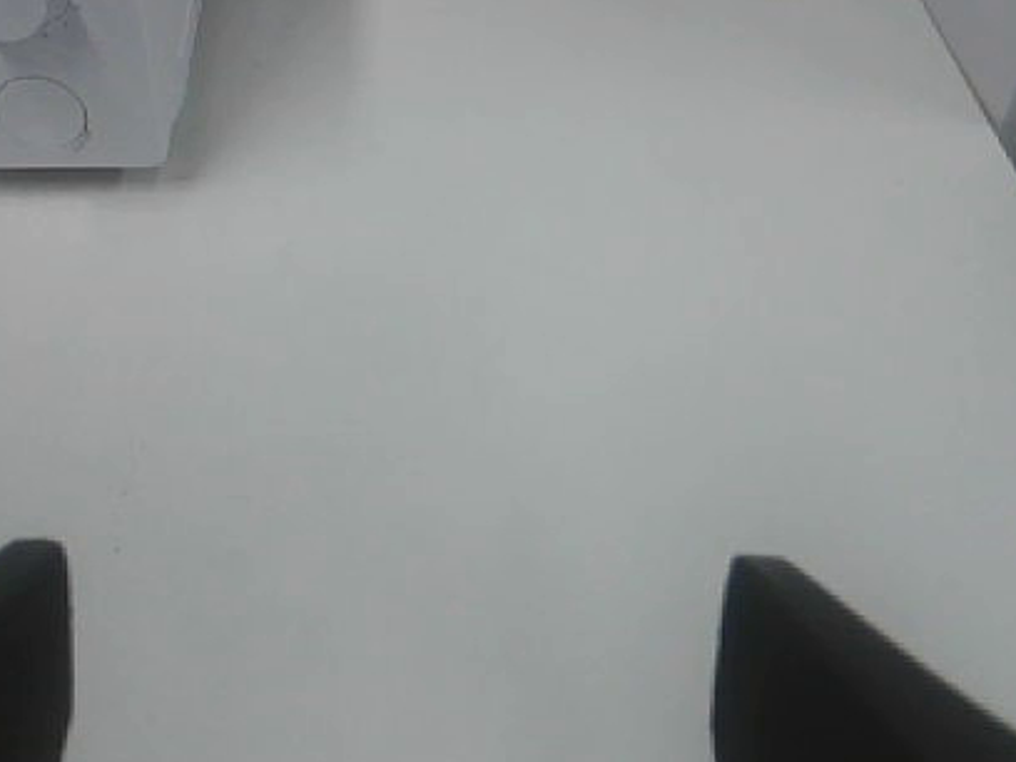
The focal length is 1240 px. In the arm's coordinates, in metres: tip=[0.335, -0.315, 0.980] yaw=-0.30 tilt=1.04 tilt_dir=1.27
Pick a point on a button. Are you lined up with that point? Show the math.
Button: pixel (38, 115)
Where the gripper would land if lowered vertically: below the picture
Gap right in the picture ~ -0.135 m
Gap up in the picture ~ 0.320 m
Picture right, in the arm's axes = (cos(yaw), sin(yaw)) = (cos(-0.30), sin(-0.30)) = (0.955, -0.296)
Picture up, in the arm's axes = (-sin(yaw), cos(yaw)) = (0.296, 0.955)
Move = gap right * picture right + gap up * picture up = -0.135 * (0.955, -0.296) + 0.320 * (0.296, 0.955) = (-0.034, 0.346) m
Goal = tip + move = (0.335, -0.315) + (-0.034, 0.346) = (0.301, 0.031) m
Distance to move = sqrt((-0.034)**2 + 0.346**2) = 0.348 m
Lined up (within 0.02 m)? 0.348 >= 0.02, so no
